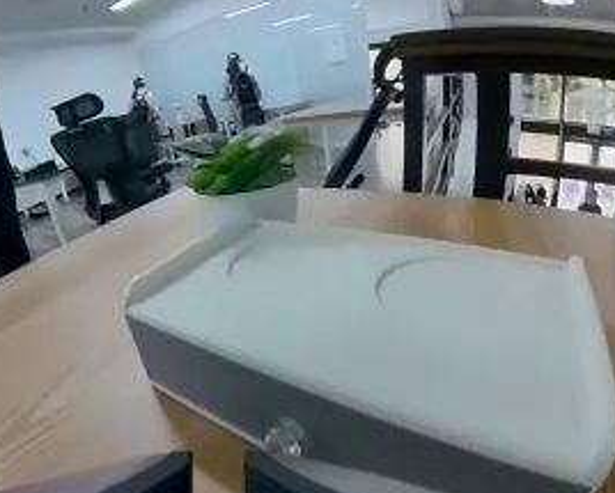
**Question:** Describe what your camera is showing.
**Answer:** A white box-like unit with a clear knob on its front sits on a wooden table beside a potted plant, with office chairs, desks and a couple of people or figures in the background.

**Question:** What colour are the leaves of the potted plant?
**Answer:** Green

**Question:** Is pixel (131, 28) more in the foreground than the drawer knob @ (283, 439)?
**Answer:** No

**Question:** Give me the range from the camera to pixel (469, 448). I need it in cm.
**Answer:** 11.2

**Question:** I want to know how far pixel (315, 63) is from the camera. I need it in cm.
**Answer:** 461.6

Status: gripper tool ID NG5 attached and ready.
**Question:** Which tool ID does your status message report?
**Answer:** NG5

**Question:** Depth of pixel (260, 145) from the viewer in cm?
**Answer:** 30.7

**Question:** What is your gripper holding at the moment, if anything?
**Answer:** Nothing

